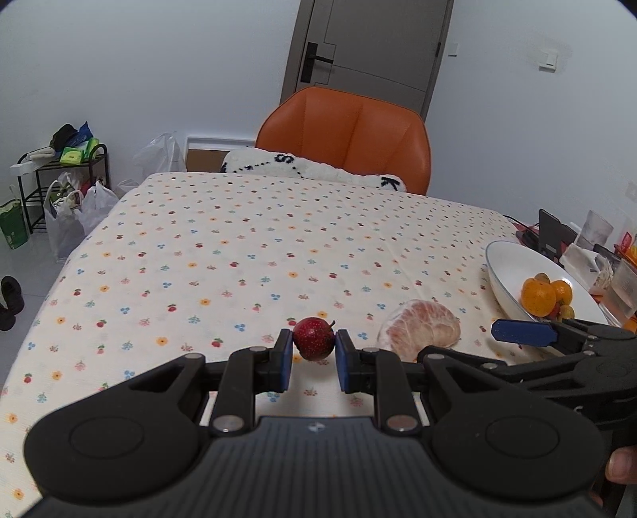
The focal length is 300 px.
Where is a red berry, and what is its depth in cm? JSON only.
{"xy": [314, 339], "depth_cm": 14.8}
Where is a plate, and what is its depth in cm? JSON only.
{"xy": [502, 265], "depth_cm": 31.3}
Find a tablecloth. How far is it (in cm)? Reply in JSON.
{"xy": [247, 255], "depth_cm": 26.8}
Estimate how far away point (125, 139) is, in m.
1.32
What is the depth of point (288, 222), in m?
0.34
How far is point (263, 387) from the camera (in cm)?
10.1
